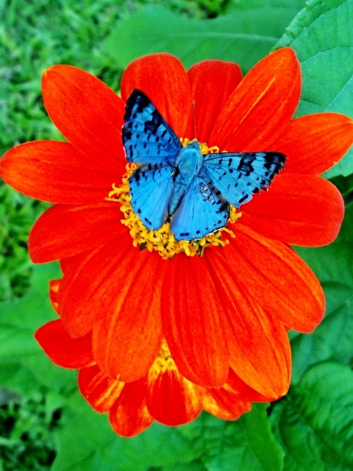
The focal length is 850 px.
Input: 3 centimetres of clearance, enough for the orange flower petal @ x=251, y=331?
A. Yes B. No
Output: A
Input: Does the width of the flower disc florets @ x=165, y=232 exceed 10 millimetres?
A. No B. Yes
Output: B
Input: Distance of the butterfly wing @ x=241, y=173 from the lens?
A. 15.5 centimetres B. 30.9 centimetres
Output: A
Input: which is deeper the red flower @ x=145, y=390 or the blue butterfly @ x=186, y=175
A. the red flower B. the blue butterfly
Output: A
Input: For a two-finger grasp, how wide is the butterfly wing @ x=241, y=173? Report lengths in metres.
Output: 0.009 metres
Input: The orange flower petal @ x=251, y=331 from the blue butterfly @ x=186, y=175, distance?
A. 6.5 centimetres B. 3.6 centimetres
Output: B
